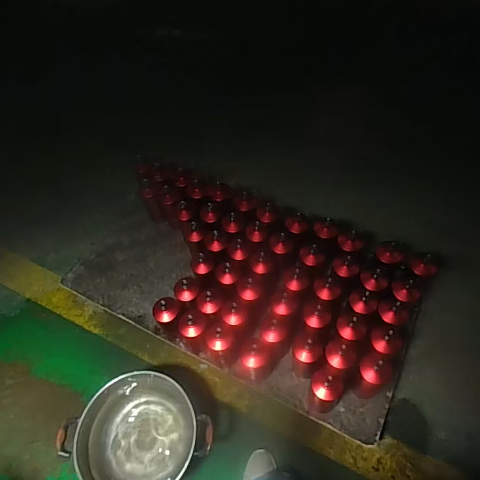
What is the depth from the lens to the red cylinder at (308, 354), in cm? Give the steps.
Edge pixels: (308, 337), (308, 378)
True span parallel to the image plane ~ 12.2 cm
Span in pixels = 378 - 337 = 41 px
Focal length ~ 380 px
Distance from the camera = focal length * true span / span in pixels = 380 * 12.2 / 41 = 113.1 cm
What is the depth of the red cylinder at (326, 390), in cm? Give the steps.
Edge pixels: (325, 366), (325, 412)
True span parallel to the image plane ~ 12.9 cm
Span in pixels = 412 - 366 = 46 px
Distance from the camera = focal length * true span / span in pixels = 380 * 12.9 / 46 = 106.6 cm
